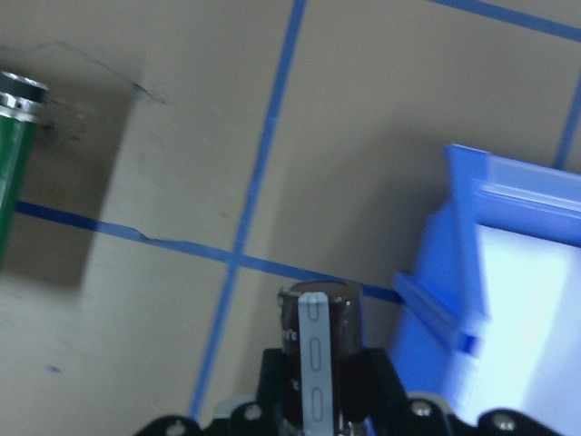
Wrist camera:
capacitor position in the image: column 342, row 314
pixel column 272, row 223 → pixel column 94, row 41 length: 0.198 meters
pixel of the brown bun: not visible
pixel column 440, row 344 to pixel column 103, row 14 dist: 0.341 meters
